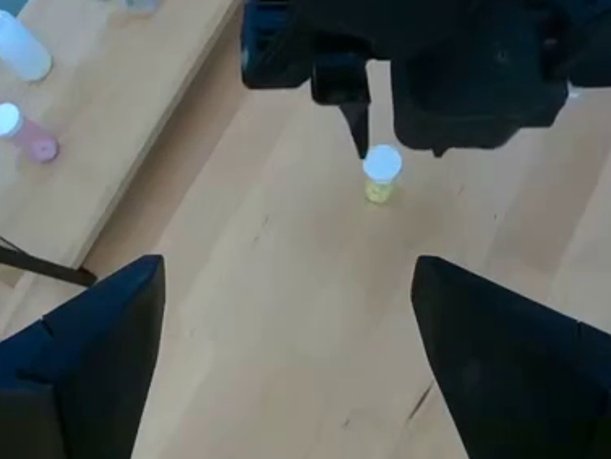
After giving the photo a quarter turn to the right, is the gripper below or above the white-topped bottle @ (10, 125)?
below
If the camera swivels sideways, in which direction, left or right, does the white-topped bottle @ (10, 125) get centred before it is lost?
left
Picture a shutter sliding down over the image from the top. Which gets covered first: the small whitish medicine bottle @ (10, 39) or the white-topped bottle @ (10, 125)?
the small whitish medicine bottle
